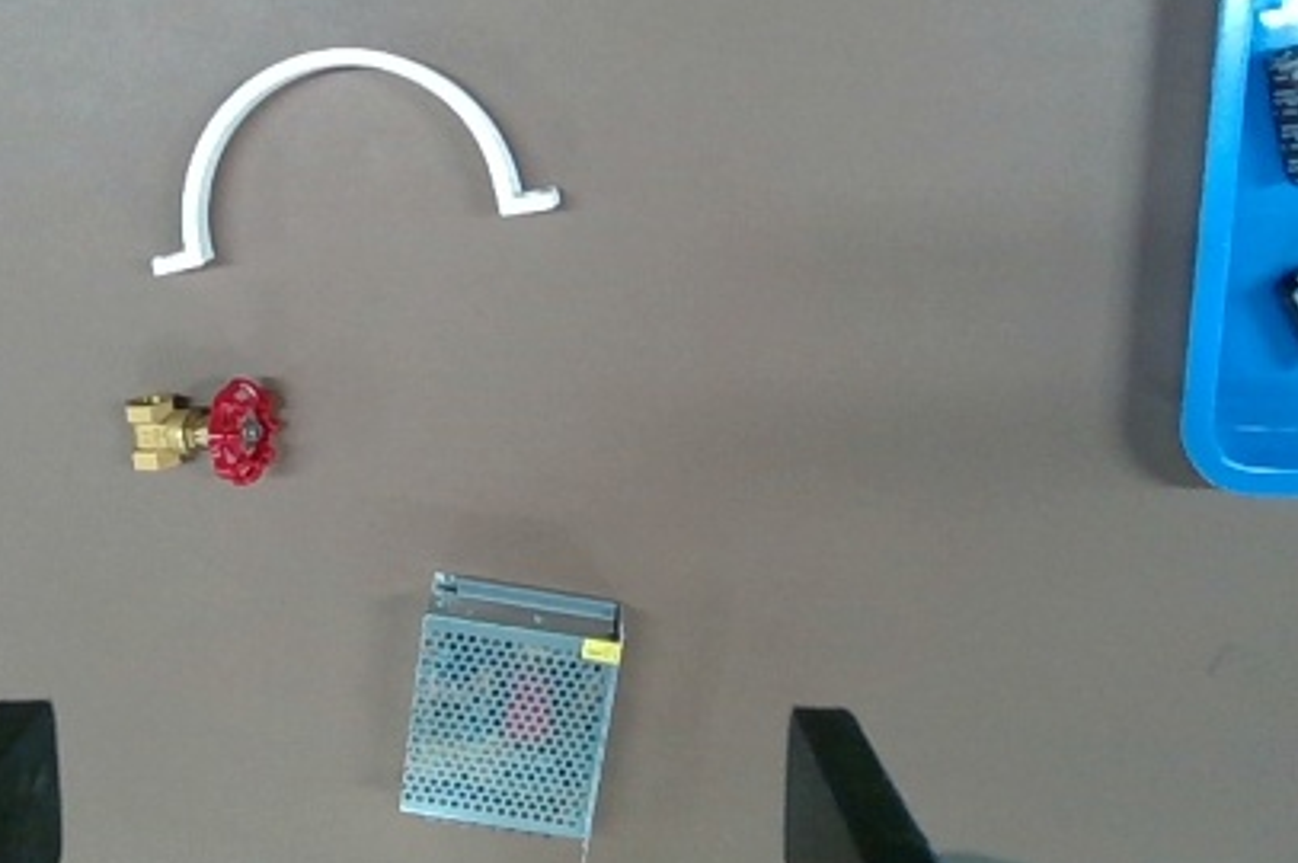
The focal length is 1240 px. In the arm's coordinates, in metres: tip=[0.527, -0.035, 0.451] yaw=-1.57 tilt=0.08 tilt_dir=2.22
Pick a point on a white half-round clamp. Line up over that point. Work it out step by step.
White half-round clamp: at (513, 199)
Spot straight below the gripper: (535, 309)
Error right in the image ~ -0.009 m
Error up in the image ~ 0.055 m
Image right, in the arm's axes = (cos(yaw), sin(yaw)) = (cos(-1.57), sin(-1.57)) = (0.001, -1.000)
Image up, in the arm's axes = (-sin(yaw), cos(yaw)) = (1.000, 0.001)
Move = error right * image right + error up * image up = -0.009 * (0.001, -1.000) + 0.055 * (1.000, 0.001) = (0.055, 0.009) m
Target = tip + move = (0.527, -0.035) + (0.055, 0.009) = (0.582, -0.026) m
Length of the move = sqrt(0.055**2 + 0.009**2) = 0.056 m
Lined up to begin with (within 0.02 m)? 0.056 >= 0.02, so no
